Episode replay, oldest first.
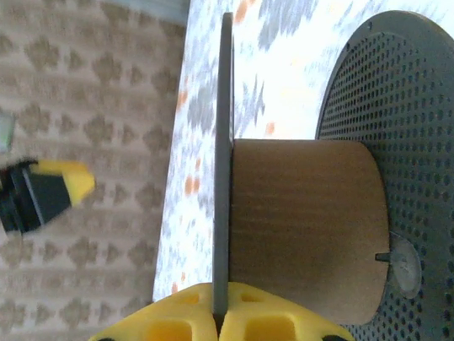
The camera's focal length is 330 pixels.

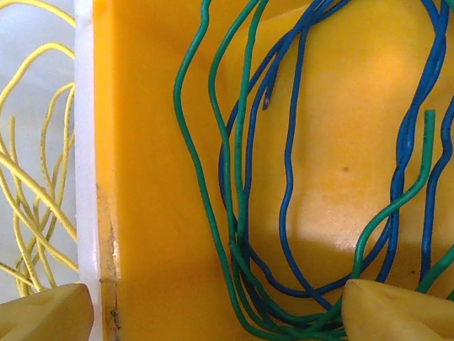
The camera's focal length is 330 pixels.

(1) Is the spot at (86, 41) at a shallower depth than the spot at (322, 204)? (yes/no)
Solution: Yes
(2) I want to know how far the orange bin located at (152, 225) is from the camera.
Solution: About 10.7 centimeters
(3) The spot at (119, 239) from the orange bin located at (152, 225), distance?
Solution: About 1.4 centimeters
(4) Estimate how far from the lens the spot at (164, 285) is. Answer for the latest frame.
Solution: About 10.8 centimeters
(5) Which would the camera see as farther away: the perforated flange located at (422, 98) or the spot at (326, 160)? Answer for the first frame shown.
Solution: The spot at (326, 160)
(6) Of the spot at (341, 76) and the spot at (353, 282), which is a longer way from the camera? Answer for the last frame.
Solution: The spot at (341, 76)
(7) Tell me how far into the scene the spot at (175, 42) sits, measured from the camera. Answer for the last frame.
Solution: About 12.4 centimeters
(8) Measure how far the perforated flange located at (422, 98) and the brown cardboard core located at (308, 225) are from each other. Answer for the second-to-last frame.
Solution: About 6.1 centimeters
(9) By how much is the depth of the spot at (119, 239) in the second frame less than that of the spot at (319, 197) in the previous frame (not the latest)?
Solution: 3.9 centimeters
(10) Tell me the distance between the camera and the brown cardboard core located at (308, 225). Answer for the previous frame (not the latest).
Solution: About 13.1 centimeters
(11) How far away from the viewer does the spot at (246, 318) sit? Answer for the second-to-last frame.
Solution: About 7.1 centimeters
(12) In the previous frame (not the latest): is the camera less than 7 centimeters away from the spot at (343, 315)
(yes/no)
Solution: No
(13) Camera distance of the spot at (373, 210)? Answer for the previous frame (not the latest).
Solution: About 13.4 centimeters
